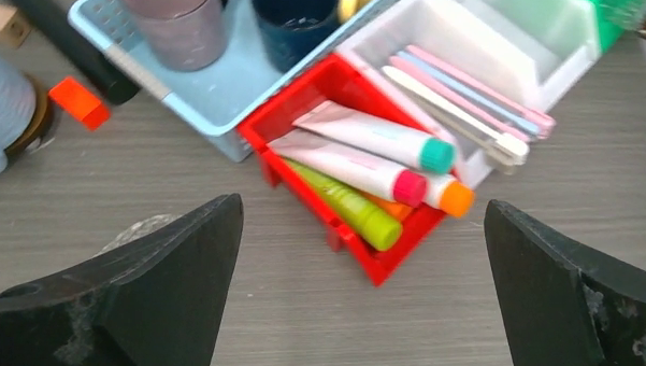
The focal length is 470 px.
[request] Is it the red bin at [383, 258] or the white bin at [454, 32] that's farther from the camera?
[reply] white bin
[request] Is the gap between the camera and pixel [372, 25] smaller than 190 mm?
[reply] no
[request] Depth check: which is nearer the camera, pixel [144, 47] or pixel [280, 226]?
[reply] pixel [280, 226]
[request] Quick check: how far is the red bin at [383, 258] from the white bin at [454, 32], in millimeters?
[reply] 239
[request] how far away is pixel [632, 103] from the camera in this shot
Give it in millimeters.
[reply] 497
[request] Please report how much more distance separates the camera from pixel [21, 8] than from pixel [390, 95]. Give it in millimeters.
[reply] 104
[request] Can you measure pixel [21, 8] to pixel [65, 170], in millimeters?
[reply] 191
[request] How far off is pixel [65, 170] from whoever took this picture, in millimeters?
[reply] 479
